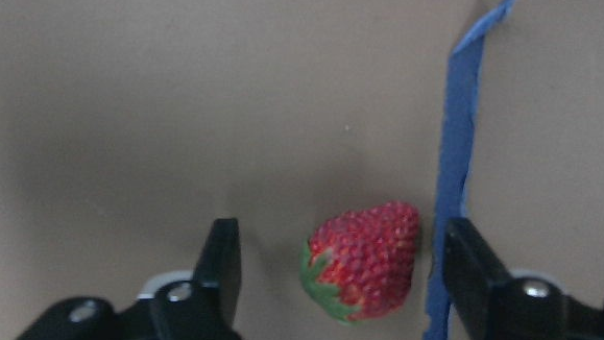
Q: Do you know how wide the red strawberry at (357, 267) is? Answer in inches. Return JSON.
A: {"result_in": 1.2}
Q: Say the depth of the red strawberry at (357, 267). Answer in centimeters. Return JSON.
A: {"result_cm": 13.4}
